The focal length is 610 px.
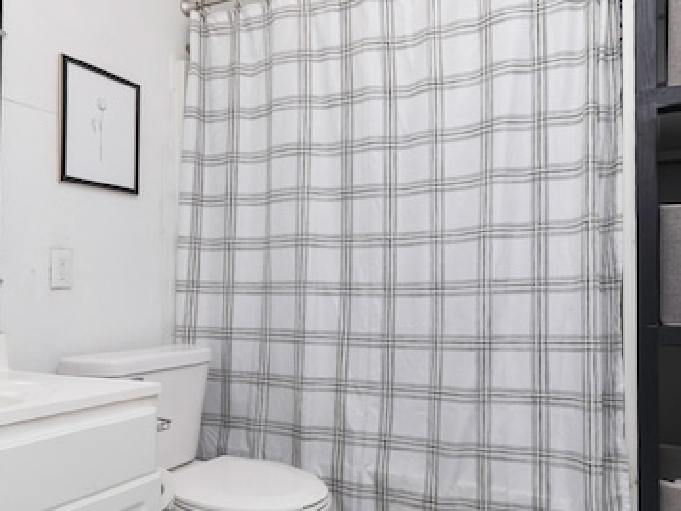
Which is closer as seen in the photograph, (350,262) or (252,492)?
(252,492)

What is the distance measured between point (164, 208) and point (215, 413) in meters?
0.75

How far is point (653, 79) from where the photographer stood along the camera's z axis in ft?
5.41

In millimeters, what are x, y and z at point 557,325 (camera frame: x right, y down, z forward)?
(604, 198, 1688)

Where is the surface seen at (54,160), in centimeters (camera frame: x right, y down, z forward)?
(-82, -27, 181)

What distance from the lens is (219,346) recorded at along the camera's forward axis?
7.08 feet

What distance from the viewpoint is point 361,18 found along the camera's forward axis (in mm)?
2048

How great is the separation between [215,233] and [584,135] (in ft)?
4.09

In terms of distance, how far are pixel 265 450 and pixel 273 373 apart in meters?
0.27

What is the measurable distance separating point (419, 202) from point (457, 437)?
72 centimetres

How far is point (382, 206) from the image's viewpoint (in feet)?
6.45

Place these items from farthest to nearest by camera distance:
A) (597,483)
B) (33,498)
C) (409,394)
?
(409,394) > (597,483) > (33,498)

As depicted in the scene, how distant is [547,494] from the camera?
1657 millimetres

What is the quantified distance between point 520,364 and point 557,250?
1.10 feet

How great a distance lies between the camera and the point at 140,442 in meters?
1.34

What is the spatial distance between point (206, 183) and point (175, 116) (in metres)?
0.27

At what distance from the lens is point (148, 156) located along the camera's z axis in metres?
2.15

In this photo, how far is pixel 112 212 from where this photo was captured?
1.98 m

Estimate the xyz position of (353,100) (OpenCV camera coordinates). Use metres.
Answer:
(0.04, -0.49, 2.04)

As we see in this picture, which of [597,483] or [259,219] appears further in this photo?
[259,219]

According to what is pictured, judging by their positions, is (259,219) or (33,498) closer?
(33,498)

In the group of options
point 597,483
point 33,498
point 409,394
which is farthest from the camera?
point 409,394

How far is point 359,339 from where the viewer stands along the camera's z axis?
1953 millimetres
